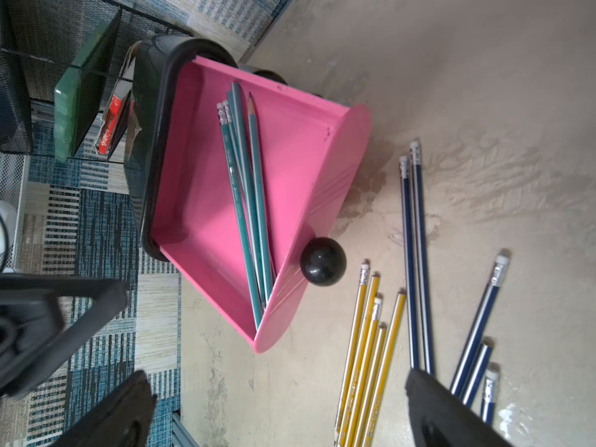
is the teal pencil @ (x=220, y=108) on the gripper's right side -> no
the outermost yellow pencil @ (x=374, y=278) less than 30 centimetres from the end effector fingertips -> yes
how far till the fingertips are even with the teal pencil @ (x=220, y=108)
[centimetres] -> around 20 centimetres
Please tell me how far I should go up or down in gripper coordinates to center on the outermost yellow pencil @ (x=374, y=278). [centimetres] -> down by 6 centimetres
